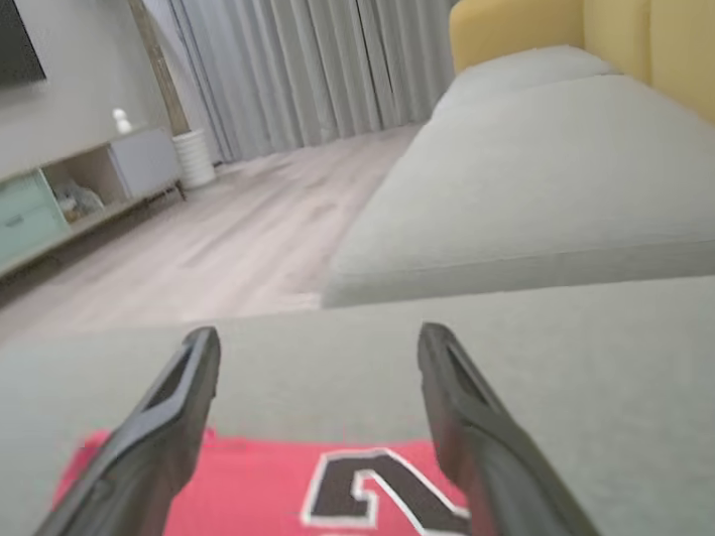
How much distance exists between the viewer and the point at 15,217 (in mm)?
1988

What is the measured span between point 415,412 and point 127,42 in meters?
3.573

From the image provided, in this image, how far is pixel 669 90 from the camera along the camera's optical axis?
1179 mm

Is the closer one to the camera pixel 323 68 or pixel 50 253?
pixel 50 253

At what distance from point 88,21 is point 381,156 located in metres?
1.905

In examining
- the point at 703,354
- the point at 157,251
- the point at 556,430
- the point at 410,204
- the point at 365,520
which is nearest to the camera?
the point at 365,520

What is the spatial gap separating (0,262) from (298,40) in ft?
8.180

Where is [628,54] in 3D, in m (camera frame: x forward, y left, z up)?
(1.496, -0.760, 0.599)

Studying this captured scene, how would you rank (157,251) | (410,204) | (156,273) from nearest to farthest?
(410,204) < (156,273) < (157,251)

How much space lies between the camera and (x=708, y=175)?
58.7 centimetres

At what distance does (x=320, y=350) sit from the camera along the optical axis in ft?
1.218

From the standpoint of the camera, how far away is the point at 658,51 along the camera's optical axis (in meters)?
1.260

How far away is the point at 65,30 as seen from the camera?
2.702 meters

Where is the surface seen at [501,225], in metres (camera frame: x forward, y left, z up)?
(0.593, -0.164, 0.048)

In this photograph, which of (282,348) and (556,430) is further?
(282,348)

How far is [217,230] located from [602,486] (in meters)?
2.190

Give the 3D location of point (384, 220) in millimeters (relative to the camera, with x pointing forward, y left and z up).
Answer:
(699, -36, 65)

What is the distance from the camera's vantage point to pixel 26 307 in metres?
1.881

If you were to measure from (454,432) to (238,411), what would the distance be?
26.0 cm

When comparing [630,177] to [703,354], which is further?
[630,177]

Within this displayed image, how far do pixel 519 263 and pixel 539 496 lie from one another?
1.660 ft

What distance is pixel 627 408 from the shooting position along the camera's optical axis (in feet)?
0.830

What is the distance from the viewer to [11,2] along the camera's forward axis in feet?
7.731
